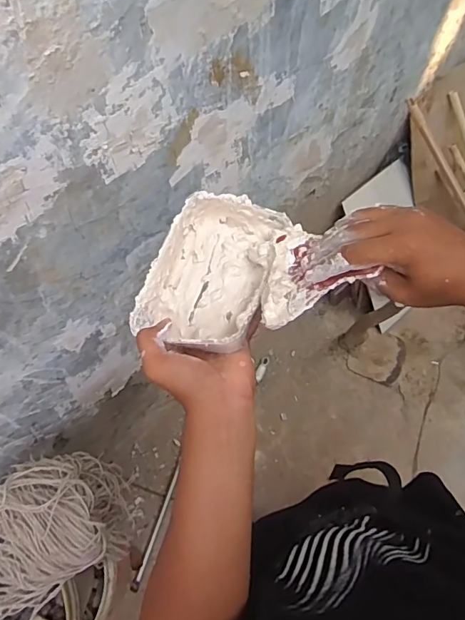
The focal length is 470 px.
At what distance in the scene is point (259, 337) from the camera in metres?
1.614

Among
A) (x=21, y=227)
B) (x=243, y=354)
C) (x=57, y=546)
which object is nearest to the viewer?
(x=243, y=354)

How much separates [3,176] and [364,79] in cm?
75.8

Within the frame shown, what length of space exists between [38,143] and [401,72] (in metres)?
0.906

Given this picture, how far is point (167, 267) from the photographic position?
1.578ft

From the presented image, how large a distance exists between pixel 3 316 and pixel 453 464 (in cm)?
143.6

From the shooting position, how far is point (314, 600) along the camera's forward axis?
0.381 m

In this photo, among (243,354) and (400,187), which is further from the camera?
(400,187)

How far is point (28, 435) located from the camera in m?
0.909

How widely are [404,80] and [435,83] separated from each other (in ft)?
0.737

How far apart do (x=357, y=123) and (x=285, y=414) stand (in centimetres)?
91.0

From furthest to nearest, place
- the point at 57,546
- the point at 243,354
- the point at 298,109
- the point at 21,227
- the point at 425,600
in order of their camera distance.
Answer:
the point at 298,109
the point at 57,546
the point at 21,227
the point at 243,354
the point at 425,600

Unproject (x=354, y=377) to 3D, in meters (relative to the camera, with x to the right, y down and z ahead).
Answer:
(0.418, 0.231, 1.597)

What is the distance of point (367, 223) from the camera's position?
38.4 cm

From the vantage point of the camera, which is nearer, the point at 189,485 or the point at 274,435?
the point at 189,485

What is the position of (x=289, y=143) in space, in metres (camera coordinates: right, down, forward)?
(0.109, -0.318, 0.898)

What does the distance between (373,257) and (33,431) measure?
78.7cm

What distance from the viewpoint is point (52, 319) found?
703 mm

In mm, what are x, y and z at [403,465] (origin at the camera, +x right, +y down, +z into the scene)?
(546, 497, 1493)

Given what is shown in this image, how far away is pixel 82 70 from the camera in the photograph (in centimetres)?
45.6

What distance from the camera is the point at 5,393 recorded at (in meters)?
0.745

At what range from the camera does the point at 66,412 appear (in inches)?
37.98

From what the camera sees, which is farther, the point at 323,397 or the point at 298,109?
the point at 323,397
